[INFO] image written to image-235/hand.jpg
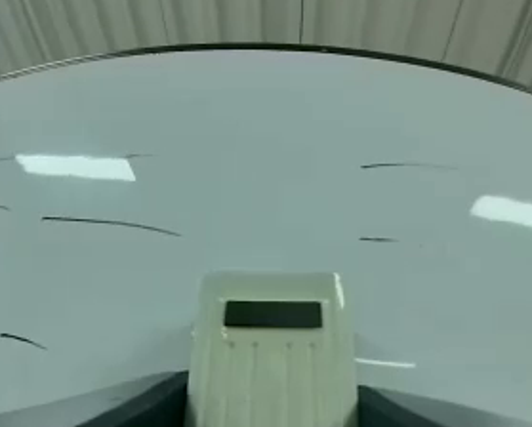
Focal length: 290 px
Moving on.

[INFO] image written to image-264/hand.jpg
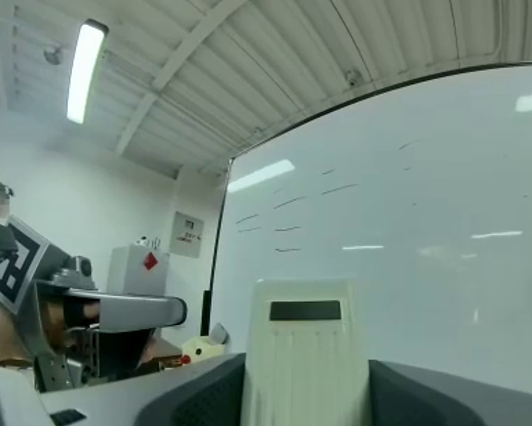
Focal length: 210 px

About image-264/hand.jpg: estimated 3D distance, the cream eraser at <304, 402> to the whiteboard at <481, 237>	16.1 inches.
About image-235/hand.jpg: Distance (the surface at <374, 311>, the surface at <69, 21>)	83.6 inches.
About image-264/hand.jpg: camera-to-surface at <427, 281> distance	11.4 inches.
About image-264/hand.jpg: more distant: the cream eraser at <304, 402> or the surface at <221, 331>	The surface at <221, 331>.
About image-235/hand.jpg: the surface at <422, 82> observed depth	11.0 inches.
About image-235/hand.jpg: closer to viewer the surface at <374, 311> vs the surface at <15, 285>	The surface at <374, 311>.
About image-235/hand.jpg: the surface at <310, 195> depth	7.1 inches.
